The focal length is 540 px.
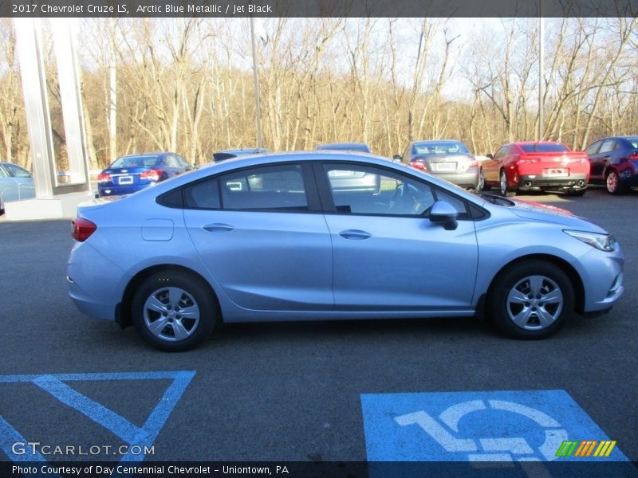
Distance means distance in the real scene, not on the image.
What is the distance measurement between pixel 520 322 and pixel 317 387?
5.94 feet

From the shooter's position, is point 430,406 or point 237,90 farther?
point 237,90

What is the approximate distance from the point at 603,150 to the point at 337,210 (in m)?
13.8

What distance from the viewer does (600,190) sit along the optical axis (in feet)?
53.2

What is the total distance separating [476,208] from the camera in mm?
4473

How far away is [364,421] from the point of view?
10.6 feet

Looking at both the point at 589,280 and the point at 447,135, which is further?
the point at 447,135

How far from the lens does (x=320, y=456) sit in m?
2.90

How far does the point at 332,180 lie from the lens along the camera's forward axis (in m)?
4.49

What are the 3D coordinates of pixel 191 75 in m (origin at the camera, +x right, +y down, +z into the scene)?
(-8.14, -10.42, 34.56)

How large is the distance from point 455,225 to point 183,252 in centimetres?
218

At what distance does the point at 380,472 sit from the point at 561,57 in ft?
109

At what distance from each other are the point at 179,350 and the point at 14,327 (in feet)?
6.43

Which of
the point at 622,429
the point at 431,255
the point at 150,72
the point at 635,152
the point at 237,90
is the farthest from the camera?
the point at 237,90

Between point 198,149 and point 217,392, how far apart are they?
3586 centimetres

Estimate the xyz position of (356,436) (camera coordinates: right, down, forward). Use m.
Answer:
(0.21, 1.12, 3.08)

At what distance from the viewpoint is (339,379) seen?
3842 millimetres

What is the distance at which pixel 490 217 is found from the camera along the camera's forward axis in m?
4.44

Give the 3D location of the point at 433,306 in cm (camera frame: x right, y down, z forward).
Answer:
(93, 55, 443)

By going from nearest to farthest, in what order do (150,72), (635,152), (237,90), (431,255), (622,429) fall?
(622,429) < (431,255) < (635,152) < (150,72) < (237,90)

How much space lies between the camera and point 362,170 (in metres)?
4.56

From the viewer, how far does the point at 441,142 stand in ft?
51.3

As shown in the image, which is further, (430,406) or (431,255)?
(431,255)
